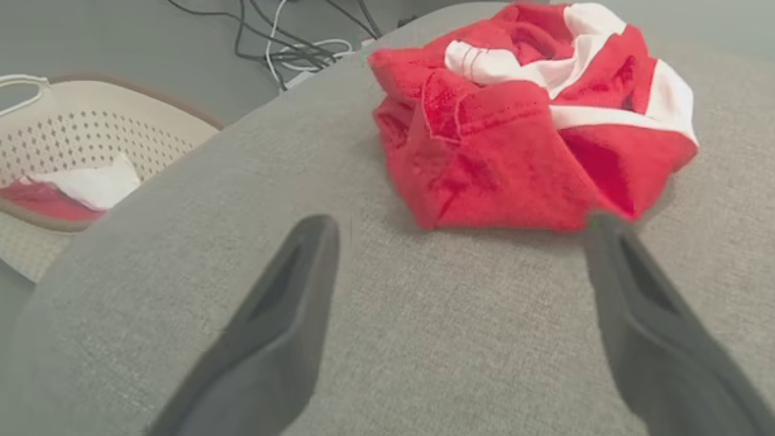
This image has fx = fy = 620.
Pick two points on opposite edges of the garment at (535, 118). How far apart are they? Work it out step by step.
Actual size ≈ 16.3 cm
Edge pixels: (379, 132), (693, 104)
Size in the image = √((693 − 379)² + (132 − 104)²) = 315 px
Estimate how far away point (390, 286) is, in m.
0.256
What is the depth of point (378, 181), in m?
0.308
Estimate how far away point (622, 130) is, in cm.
26.7
